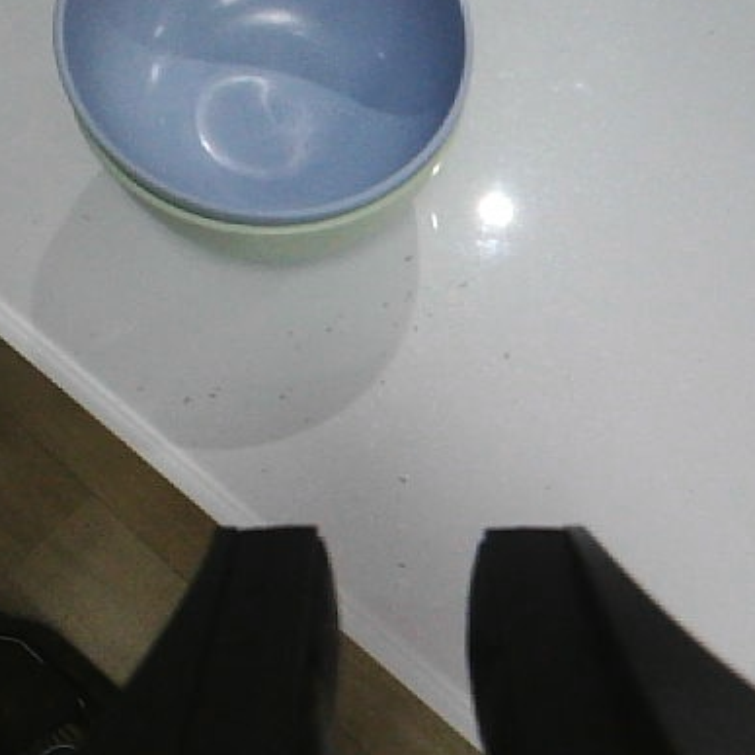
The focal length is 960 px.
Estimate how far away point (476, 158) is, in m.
0.388
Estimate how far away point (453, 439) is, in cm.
33.9
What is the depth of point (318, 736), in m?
0.089
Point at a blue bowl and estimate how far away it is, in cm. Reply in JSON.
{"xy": [262, 51], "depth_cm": 37.3}
